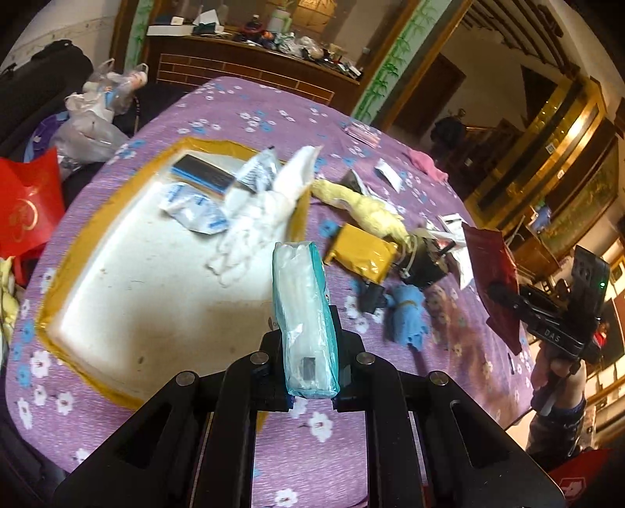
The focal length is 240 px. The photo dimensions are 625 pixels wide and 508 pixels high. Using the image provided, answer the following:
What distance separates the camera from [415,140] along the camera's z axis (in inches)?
153.28

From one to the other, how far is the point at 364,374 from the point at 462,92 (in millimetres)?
5553

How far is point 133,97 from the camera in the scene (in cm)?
67.8

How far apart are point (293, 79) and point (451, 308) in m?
1.183

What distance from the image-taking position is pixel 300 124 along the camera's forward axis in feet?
1.671

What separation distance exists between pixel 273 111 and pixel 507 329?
0.607m

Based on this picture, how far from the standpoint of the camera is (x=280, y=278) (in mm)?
81

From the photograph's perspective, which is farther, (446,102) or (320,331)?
(446,102)

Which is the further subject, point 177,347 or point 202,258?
point 202,258

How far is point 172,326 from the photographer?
16.9 centimetres

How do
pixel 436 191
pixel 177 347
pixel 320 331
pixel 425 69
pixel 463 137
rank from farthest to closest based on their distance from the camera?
1. pixel 463 137
2. pixel 425 69
3. pixel 436 191
4. pixel 177 347
5. pixel 320 331

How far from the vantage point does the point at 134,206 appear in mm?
206

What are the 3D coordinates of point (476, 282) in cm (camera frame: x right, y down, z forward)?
(19.3, 3.1, 23.0)

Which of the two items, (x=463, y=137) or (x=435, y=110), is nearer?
(x=463, y=137)

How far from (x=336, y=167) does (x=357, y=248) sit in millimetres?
200

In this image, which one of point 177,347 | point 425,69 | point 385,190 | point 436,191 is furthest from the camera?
point 425,69

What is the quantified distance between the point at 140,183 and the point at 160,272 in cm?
10.5

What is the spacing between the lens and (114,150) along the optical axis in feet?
1.925

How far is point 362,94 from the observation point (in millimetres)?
1077

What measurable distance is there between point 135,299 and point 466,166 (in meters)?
3.881

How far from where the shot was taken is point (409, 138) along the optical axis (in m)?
3.805

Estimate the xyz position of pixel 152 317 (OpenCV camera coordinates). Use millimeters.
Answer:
(-129, 51, 164)

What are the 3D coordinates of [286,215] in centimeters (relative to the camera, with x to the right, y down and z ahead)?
(-2.4, -4.2, 24.9)
